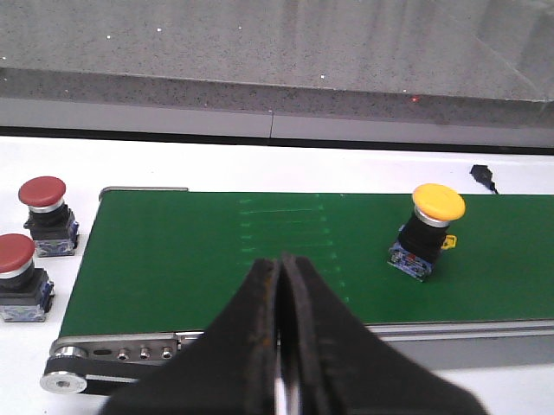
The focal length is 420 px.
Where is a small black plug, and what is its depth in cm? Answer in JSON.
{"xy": [479, 172], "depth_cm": 58.5}
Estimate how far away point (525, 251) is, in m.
0.386
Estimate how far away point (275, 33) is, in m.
0.671
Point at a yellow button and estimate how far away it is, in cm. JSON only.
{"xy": [439, 202], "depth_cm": 32.2}
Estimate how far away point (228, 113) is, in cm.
56.5
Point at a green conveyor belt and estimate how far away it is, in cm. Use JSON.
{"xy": [170, 255], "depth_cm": 34.2}
